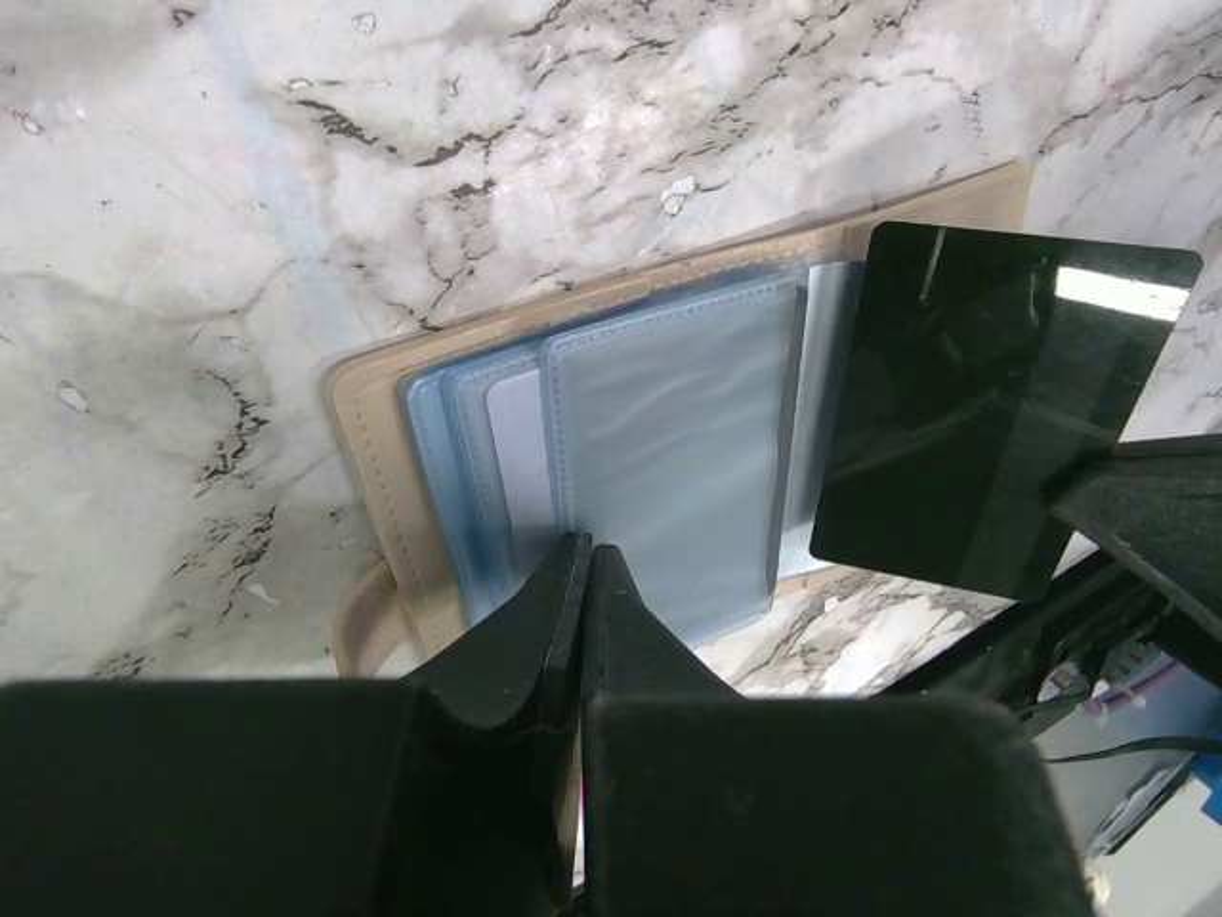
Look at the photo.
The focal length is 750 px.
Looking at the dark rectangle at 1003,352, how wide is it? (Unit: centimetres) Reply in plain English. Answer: About 6 centimetres, judging by the image.
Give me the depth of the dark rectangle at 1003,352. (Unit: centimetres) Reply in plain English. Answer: Close to 15 centimetres.
